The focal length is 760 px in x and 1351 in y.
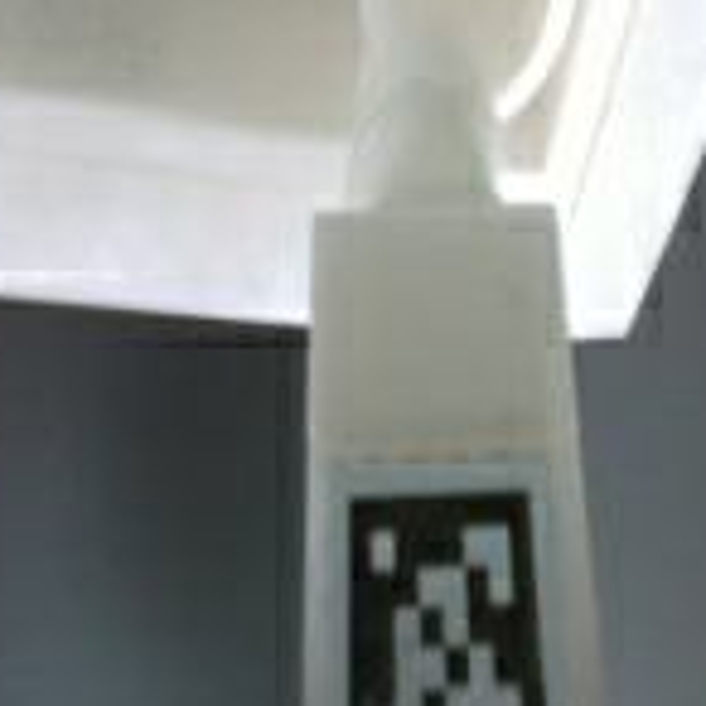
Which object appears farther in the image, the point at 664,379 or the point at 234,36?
the point at 664,379

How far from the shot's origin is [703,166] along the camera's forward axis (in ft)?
0.578

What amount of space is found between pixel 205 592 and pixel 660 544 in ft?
0.501

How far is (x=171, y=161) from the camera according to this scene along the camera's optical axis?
5.09 inches

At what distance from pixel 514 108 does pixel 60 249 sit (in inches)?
3.09

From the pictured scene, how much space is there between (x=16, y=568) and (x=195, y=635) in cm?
5.7

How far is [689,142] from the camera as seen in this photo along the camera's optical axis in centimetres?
13.2

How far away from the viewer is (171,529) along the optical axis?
234 millimetres

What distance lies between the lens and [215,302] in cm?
14.4

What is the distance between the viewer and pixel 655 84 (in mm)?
125

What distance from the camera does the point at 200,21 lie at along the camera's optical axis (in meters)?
0.132

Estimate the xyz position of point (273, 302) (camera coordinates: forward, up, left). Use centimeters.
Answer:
(14.4, 0.5, 1.5)

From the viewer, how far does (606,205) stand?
0.452ft

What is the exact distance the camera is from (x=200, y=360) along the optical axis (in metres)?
0.199

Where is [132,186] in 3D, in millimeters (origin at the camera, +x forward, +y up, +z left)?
(131, 16, 37)

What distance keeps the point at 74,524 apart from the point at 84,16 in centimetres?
12.3

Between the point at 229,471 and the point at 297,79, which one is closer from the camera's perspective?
the point at 297,79

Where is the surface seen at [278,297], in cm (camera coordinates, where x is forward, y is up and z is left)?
(14.4, 0.6, 1.4)

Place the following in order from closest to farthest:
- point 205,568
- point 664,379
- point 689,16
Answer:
1. point 689,16
2. point 664,379
3. point 205,568

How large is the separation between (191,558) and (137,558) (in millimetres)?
16

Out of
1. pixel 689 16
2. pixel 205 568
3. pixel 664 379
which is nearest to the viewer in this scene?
pixel 689 16

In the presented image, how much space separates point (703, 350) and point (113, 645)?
0.195m

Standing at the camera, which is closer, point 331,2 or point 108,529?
point 331,2
